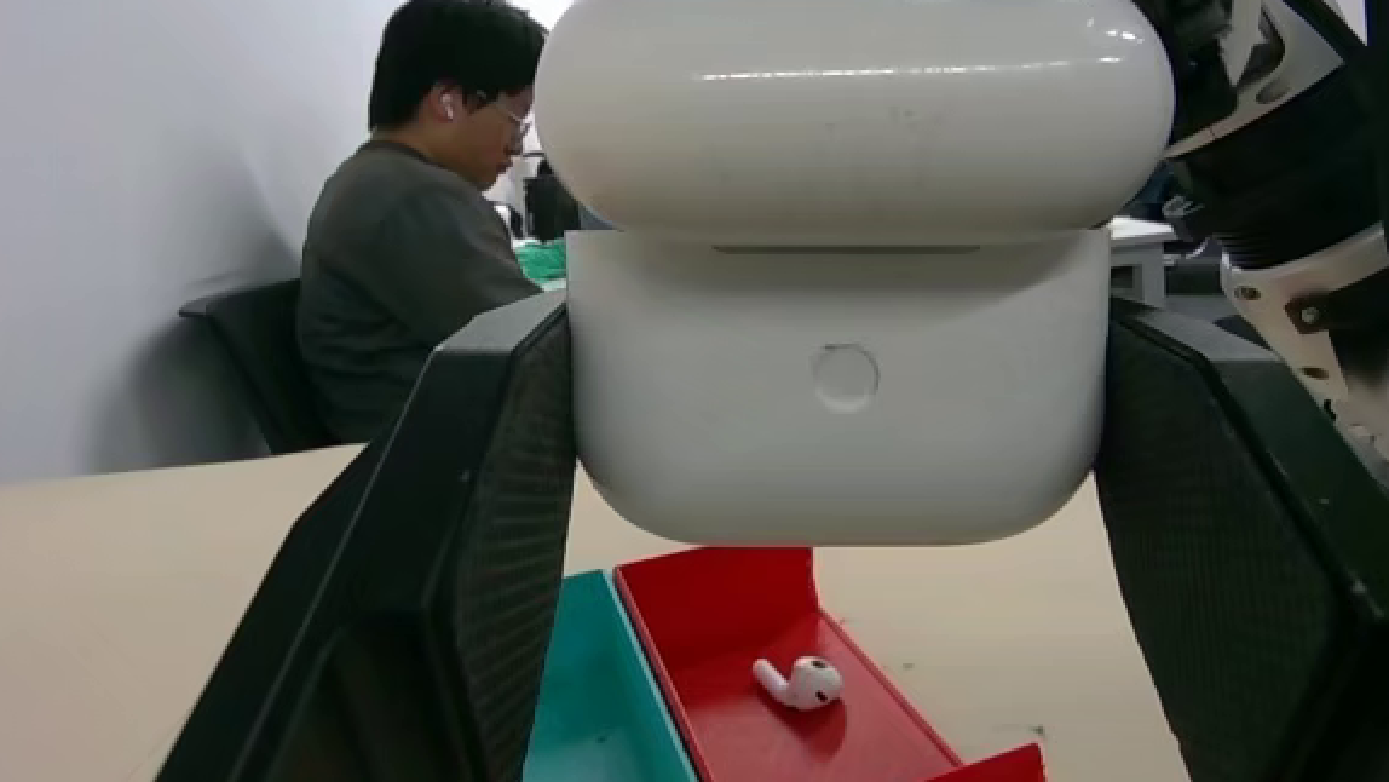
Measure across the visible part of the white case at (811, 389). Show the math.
Actual size: about 4.9 cm
Edge pixels: (575, 390), (1102, 388)
Size in pixels = sqrt((1102 - 575)^2 + (390 - 388)^2) = 527 px
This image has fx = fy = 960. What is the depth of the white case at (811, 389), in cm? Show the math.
Depth = focal length * actual size / size in pixels = 960 * 4.9 / 527 = 8.9 cm
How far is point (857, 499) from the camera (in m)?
0.09
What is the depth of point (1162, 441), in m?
0.08
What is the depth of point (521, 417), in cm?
7.5
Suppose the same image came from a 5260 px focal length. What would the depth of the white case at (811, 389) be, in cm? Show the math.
Depth = focal length * actual size / size in pixels = 5260 * 4.9 / 527 = 48.9 cm
